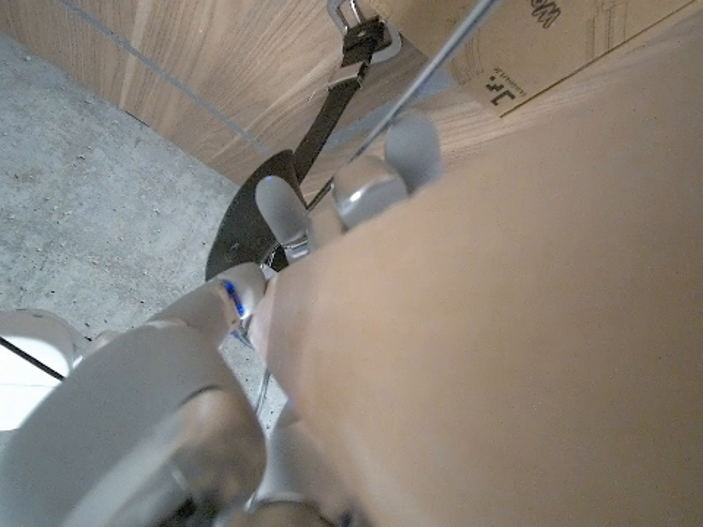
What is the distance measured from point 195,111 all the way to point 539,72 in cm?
52.1

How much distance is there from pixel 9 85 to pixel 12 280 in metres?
0.30

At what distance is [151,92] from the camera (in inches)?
21.46

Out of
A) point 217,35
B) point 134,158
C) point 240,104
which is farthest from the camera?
point 134,158

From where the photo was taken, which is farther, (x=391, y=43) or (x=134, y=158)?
(x=134, y=158)

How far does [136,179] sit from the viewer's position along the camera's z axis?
2.146 feet

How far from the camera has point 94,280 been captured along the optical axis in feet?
2.00

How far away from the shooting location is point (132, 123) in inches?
25.63

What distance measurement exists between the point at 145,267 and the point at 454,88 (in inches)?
25.36

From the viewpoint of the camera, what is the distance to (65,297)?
57.9 centimetres

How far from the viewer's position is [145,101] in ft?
1.90

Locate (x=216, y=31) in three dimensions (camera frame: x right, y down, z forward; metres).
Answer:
(-0.157, -0.246, 0.379)

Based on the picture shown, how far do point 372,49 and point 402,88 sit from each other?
78mm

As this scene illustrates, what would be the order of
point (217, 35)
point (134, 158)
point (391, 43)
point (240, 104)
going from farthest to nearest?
point (134, 158) > point (240, 104) > point (217, 35) > point (391, 43)

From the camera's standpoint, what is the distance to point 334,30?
32.7cm

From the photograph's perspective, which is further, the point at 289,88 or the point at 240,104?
the point at 240,104

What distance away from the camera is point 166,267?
0.69m

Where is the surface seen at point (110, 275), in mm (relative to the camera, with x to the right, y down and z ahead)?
(-471, 23, 623)

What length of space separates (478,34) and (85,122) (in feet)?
2.32

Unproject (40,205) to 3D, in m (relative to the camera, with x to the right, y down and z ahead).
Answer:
(-0.549, -0.094, 0.562)

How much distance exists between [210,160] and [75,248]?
295 millimetres

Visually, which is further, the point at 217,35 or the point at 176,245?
the point at 176,245

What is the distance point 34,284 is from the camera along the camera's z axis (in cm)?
55.4
